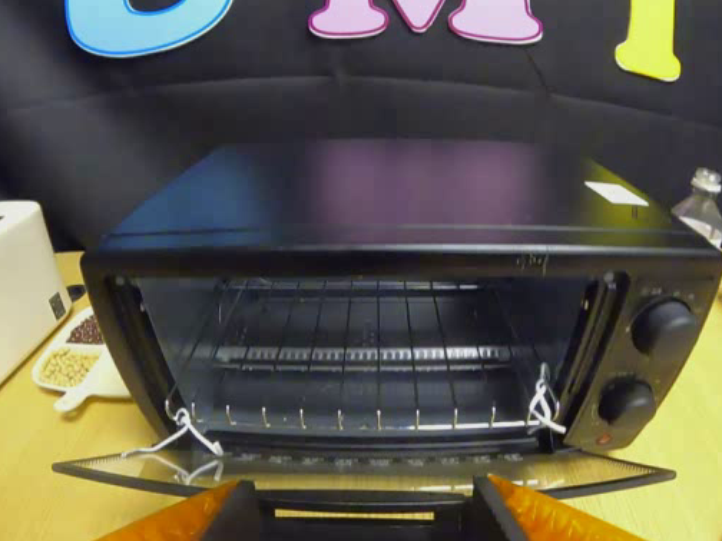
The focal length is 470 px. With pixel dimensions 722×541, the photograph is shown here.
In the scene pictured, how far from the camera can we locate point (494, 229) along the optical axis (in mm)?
206

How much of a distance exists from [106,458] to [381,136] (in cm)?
61.7

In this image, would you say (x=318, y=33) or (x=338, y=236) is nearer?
(x=338, y=236)

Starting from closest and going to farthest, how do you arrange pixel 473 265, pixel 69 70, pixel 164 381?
pixel 473 265 → pixel 164 381 → pixel 69 70

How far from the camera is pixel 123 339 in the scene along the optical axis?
0.730 ft

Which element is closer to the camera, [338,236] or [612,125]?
[338,236]

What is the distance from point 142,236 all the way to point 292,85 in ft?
1.75

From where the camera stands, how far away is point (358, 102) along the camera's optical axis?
67.3cm

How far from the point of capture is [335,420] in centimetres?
28.8

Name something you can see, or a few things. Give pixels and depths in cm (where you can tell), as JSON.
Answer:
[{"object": "clear bottle", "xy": [701, 203]}, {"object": "small white dish", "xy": [79, 364], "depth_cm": 35.9}]

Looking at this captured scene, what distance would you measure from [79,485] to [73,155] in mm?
610

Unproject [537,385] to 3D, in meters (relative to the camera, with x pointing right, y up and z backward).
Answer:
(0.111, -0.082, -0.272)

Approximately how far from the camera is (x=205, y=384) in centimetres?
29.9

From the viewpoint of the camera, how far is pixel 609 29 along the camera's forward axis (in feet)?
2.02

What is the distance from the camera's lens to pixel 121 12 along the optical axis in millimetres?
550

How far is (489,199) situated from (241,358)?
0.716 feet

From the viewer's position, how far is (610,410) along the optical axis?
9.17 inches

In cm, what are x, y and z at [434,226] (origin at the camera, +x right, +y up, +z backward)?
(3.3, 2.3, -21.0)
